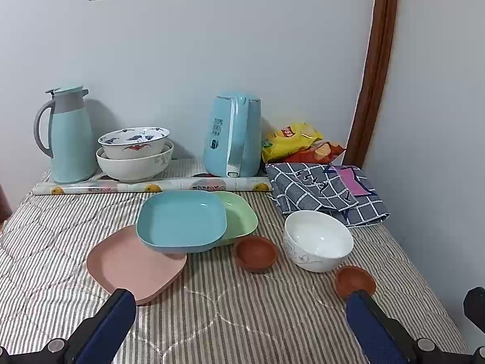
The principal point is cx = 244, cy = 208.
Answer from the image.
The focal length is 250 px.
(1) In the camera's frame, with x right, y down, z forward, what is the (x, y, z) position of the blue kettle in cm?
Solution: -1.6, -17.2, 49.6
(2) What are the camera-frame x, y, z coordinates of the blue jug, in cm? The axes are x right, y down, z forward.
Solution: -41.0, -19.8, 46.7
